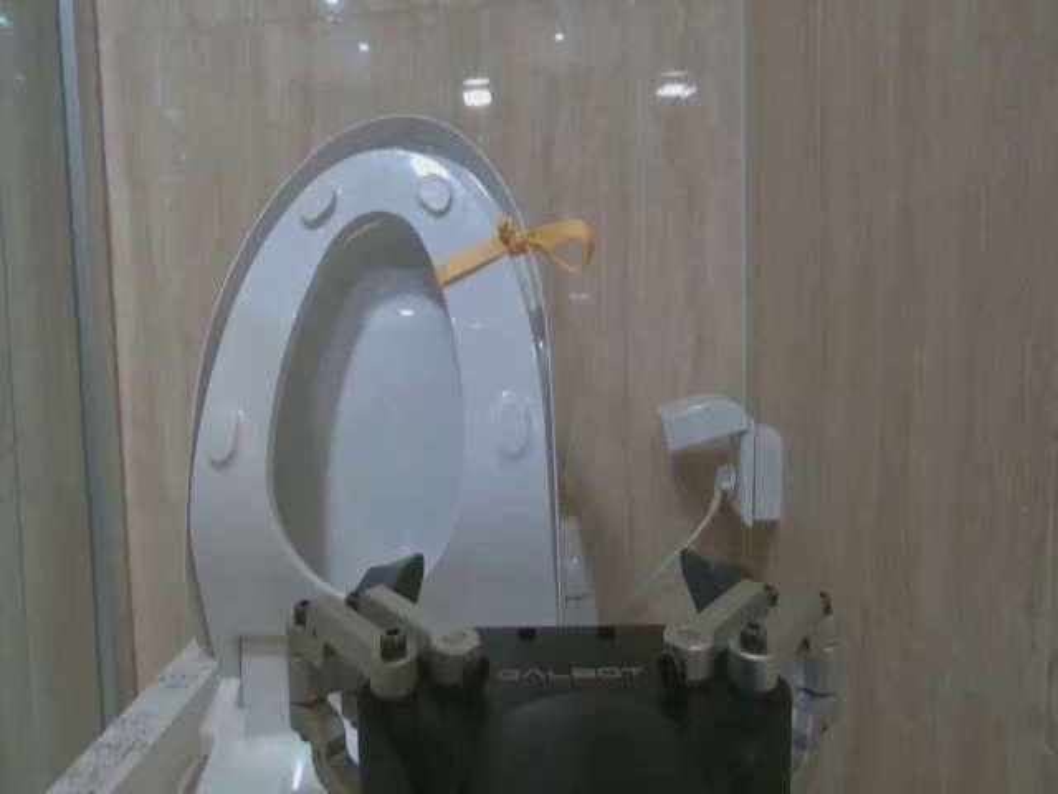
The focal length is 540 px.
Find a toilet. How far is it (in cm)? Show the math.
Pixel: (372, 404)
Edges: (191, 461), (553, 445)
Apparent span = √((553 - 191)² + (461 - 445)²) = 362 px
True span ≈ 37.0 cm
Depth = focal length × true span / apparent span = 540 × 37.0 / 362 = 55.2 cm
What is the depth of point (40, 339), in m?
0.788
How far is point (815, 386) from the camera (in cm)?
59.2
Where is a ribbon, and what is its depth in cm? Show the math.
Pixel: (513, 240)
Edges: (458, 254), (594, 240)
Apparent span = √((594 - 458)² + (254 - 240)²) = 137 px
True span ≈ 14.2 cm
Depth = focal length × true span / apparent span = 540 × 14.2 / 137 = 56.0 cm
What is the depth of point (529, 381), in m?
0.518
